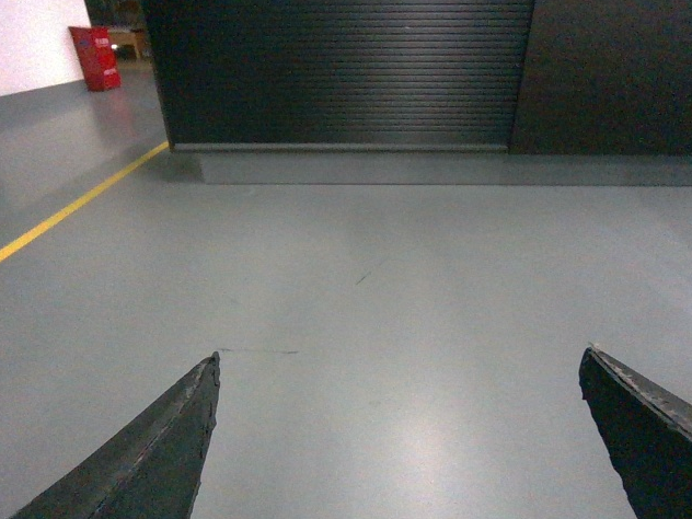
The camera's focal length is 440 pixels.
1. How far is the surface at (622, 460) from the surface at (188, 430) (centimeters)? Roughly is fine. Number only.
8
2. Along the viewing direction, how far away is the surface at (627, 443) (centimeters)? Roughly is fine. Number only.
8
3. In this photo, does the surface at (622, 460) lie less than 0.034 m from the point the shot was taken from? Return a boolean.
False
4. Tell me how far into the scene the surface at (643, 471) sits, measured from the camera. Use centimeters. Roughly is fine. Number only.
8
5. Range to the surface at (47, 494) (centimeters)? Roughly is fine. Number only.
6
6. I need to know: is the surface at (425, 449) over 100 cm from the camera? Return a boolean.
False
